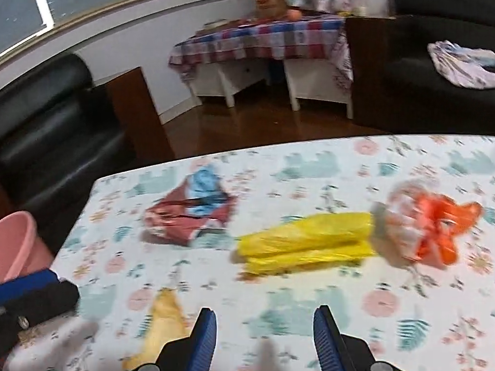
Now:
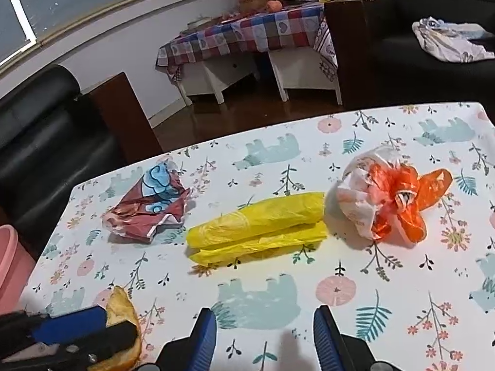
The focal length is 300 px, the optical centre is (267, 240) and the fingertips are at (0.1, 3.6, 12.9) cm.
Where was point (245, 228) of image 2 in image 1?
[298, 240]
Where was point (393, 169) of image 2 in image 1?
[435, 198]
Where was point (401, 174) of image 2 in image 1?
[443, 204]
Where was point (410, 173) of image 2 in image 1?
[450, 204]
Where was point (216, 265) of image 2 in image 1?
[265, 273]
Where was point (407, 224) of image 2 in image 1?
[444, 248]
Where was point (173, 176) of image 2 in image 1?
[217, 181]
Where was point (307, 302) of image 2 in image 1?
[355, 312]
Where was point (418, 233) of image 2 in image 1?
[452, 257]
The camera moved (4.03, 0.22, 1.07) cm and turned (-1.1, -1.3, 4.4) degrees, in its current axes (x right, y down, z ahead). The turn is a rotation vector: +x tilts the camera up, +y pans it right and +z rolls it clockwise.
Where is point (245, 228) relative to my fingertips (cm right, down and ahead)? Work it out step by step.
Same point in image 1: (298, 240)
Lens distortion: small
With the camera's turn undone = (298, 240) rotated by (1.1, 1.3, -4.4) degrees = (305, 232)
Shift in x = 305 - 245 = 60 px
Pixels from centre = 305 - 267 = 38 px
Depth = (focal length · move right - pixels from centre · move ahead) / shift = (300 · 4.03 - 38 · 1.07) / 60 = (1209 - 40.66) / 60 = 1168.34 / 60 = 19.5 cm
Right of the camera = (x - centre x) · depth / focal length = (245 - 267) · 19.5 / 300 = -1.4 cm
Down from the camera = (y - centre y) · depth / focal length = (228 - 240) · 19.5 / 300 = -0.8 cm
From the fingertips = (right, down, depth) - fingertips = (-1.4, -0.8, 19.5) - (0.1, 3.6, 12.9) = (-1.5, -4.4, 6.6) cm
If I closed now, would that point be between the fingertips? no
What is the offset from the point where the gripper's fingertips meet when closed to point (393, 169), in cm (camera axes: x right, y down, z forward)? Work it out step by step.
Same point in image 1: (435, 198)
Lens distortion: too large to triangulate
Depth by eye ≈ 16.3 cm
Right of the camera ≈ 7.5 cm
Down from the camera ≈ -4.2 cm
From the fingertips = (right, down, depth) - fingertips = (7.5, -4.2, 16.3) - (0.1, 3.6, 12.9) = (7.4, -7.8, 3.4) cm
If I closed now, would that point be between the fingertips? no
